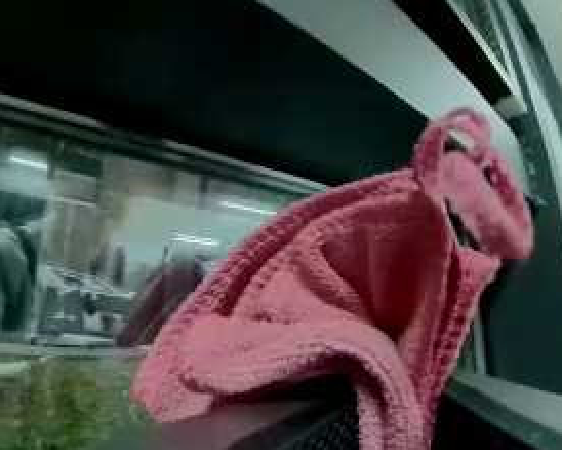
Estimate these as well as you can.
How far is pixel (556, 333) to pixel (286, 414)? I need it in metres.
0.255 metres
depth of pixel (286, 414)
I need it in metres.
0.074 metres
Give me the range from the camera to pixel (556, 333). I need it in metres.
0.183 metres
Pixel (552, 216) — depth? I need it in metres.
0.198 metres
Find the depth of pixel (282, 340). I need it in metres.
0.079 metres
